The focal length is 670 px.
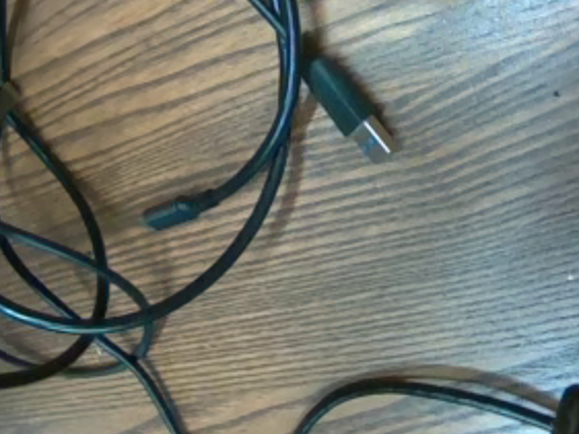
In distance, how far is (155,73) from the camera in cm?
24.7

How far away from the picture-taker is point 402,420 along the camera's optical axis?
24.9 centimetres

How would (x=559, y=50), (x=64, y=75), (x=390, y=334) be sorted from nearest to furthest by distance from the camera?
(x=559, y=50)
(x=390, y=334)
(x=64, y=75)

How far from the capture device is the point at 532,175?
20.7 centimetres

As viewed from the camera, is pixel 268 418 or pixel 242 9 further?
pixel 268 418

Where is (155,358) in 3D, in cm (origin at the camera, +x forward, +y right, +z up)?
(28.6, -5.8, -6.0)

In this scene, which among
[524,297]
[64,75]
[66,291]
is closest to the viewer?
[524,297]

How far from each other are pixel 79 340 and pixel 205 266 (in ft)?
0.24

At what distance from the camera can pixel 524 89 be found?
201 mm

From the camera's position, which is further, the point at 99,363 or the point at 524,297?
the point at 99,363

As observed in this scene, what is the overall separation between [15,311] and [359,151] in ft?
0.47

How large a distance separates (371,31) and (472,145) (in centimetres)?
4.8

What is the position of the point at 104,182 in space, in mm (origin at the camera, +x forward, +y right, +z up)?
(271, -77, 15)

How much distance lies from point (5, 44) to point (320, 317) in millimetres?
170

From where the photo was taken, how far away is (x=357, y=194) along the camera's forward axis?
23.0 centimetres

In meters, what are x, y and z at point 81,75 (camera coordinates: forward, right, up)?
(0.260, -0.084, 0.057)

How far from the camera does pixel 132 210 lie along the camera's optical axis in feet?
0.88

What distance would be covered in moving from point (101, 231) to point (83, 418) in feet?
0.32

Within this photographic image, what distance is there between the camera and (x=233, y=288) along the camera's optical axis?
0.855ft

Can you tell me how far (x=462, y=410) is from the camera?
238mm

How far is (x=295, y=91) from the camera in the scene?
0.22 m

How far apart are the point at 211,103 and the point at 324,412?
123 millimetres
